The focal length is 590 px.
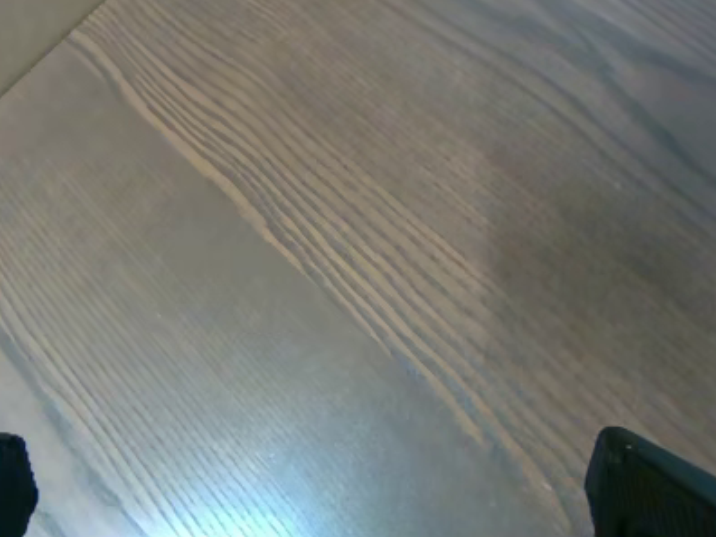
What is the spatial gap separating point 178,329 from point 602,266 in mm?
282

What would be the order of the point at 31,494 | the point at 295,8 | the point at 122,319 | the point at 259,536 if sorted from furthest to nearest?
1. the point at 295,8
2. the point at 122,319
3. the point at 259,536
4. the point at 31,494

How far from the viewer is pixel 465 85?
16.81 inches

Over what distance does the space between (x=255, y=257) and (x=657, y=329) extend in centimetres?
25.7

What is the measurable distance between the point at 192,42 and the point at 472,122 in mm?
230

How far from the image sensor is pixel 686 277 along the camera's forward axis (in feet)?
1.25

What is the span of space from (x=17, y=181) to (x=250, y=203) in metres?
0.20

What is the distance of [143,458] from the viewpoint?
0.38m

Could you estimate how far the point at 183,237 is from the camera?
0.42 meters

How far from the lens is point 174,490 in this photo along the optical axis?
37.1 centimetres

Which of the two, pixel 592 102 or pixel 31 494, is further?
pixel 592 102

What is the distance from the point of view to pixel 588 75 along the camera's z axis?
16.57 inches

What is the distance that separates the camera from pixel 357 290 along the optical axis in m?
0.40

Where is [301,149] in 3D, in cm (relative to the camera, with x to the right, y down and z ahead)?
(-4.3, -8.7, 42.6)

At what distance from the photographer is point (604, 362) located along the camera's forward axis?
1.221 ft

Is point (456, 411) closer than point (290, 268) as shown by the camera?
Yes

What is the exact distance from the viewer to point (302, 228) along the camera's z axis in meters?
0.41

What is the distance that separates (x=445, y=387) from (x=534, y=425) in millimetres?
55

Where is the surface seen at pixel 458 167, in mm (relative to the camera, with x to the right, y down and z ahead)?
(68, -70, 412)

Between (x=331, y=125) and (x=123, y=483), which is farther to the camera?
(x=331, y=125)

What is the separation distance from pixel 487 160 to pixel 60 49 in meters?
0.36

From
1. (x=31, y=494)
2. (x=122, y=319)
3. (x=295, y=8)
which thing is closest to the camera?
(x=31, y=494)

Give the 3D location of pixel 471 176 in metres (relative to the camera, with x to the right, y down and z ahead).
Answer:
(0.076, -0.063, 0.410)
